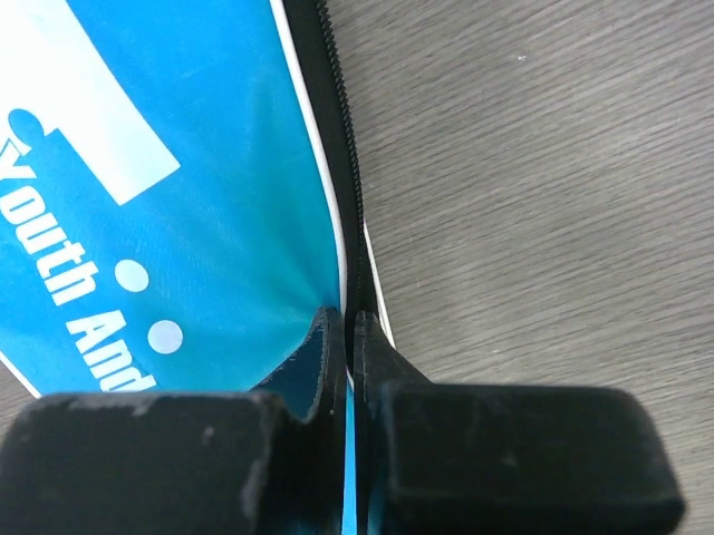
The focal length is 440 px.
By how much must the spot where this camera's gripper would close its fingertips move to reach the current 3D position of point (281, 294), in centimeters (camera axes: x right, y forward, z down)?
(-2.3, 0.0, -1.0)

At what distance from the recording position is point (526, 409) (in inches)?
1.34

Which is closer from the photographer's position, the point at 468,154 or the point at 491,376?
the point at 468,154

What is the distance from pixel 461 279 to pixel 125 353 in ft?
0.417

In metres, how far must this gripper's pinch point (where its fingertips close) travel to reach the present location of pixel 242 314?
0.038

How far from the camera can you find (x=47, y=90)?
0.133 metres

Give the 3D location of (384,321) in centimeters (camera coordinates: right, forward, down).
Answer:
(0.9, 15.5, 1.8)

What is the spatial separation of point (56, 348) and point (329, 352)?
0.125 meters

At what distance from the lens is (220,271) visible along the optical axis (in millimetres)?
149

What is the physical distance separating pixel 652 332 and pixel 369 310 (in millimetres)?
97

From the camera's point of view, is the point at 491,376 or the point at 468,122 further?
the point at 491,376

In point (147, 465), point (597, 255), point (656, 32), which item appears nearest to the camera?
point (147, 465)

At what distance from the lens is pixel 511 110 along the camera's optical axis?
0.421 feet

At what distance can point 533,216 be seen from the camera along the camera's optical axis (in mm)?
139

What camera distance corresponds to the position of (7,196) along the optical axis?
0.146 meters

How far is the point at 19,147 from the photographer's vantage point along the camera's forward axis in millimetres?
140

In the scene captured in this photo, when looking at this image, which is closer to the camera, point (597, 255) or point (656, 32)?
point (656, 32)

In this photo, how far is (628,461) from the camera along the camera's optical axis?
0.031 meters

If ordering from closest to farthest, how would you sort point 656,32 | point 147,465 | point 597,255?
point 147,465 → point 656,32 → point 597,255

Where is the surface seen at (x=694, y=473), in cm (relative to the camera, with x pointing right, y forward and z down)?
(13.0, 16.8, 7.9)

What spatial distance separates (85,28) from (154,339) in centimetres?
10.2

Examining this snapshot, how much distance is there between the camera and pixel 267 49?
123mm

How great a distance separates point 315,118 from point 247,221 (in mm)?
39

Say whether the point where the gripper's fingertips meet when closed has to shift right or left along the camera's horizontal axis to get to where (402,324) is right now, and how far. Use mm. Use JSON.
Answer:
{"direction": "right", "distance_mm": 19}

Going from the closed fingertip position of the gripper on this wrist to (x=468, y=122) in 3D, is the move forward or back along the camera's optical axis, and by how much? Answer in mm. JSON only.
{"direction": "back", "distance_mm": 19}

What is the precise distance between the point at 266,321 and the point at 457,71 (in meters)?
0.101

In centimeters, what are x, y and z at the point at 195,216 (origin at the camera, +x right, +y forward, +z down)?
(-5.3, 14.3, -1.7)
